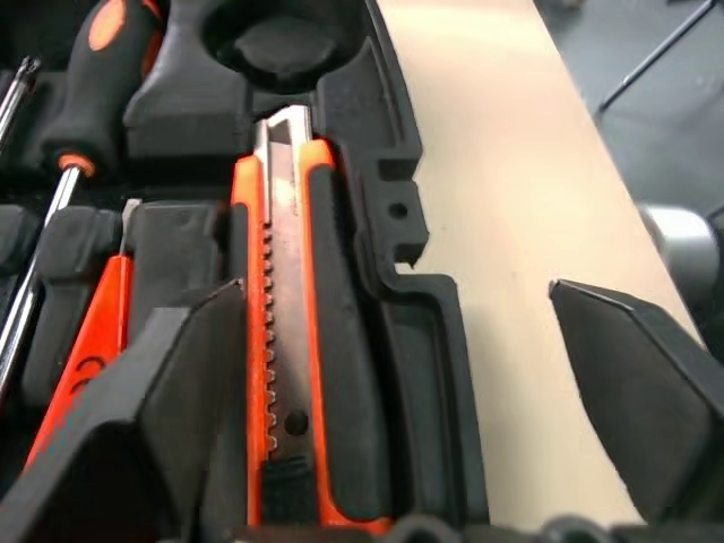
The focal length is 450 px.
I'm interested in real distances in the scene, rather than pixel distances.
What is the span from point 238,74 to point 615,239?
136 mm

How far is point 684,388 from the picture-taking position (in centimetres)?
6.1

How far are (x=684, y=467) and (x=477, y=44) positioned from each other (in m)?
0.189

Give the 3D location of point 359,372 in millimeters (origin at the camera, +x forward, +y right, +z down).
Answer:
(93, 0, 20)

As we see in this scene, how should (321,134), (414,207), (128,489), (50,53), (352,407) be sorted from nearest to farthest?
(128,489) < (352,407) < (414,207) < (321,134) < (50,53)

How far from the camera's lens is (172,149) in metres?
0.131

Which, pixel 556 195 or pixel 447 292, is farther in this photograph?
pixel 556 195

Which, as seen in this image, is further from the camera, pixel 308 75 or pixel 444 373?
pixel 308 75

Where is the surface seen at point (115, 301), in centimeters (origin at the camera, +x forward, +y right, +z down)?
(10.5, -5.7, 0.6)

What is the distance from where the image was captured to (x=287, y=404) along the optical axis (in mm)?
98

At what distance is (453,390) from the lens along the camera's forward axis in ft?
0.295

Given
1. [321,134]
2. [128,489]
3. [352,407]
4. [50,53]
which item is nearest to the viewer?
[128,489]

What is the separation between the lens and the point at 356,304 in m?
0.103

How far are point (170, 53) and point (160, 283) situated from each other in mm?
84

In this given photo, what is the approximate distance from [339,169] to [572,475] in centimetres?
10.1

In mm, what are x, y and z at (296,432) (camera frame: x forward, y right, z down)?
(94, -13, 33)

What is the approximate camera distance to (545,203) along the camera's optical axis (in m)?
0.155

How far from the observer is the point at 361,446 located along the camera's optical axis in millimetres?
86

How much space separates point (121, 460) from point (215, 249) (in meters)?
0.061

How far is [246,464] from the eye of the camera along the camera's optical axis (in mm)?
92

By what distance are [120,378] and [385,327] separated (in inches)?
2.10

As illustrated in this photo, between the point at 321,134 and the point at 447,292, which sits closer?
the point at 447,292

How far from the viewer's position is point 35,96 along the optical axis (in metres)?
0.142
